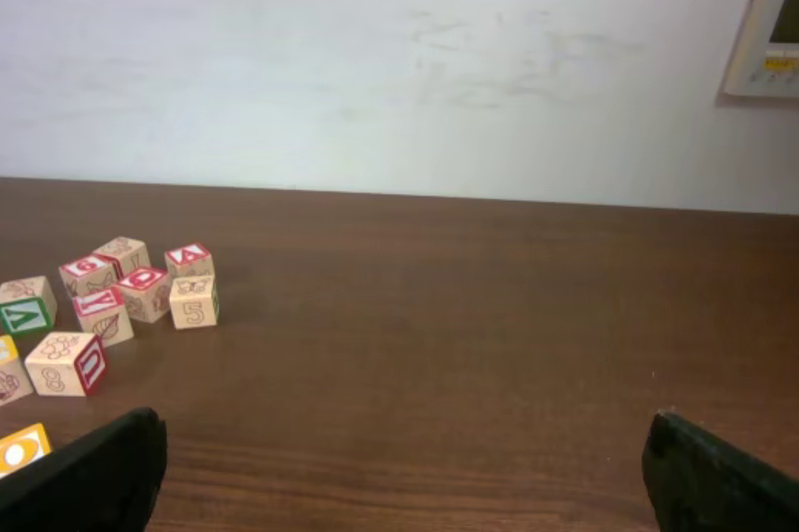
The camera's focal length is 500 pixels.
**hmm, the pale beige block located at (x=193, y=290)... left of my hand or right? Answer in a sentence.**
The pale beige block located at (x=193, y=290) is positioned to the gripper's left.

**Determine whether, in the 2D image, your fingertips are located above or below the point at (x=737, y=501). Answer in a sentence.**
The fingertips appear above the point at (x=737, y=501) in the 2D image.

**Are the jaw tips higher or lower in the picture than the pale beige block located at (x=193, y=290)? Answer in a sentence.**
In the picture, the jaw tips appear lower than the pale beige block located at (x=193, y=290).

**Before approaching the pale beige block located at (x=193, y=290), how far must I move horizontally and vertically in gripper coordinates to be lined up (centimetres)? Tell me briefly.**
Go 16.5 cm to the left and 11.7 cm down.

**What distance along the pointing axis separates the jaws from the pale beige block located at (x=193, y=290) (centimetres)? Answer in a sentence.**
Along the tool axis, the pale beige block located at (x=193, y=290) sits beyond the tool tip by 26.9 cm.

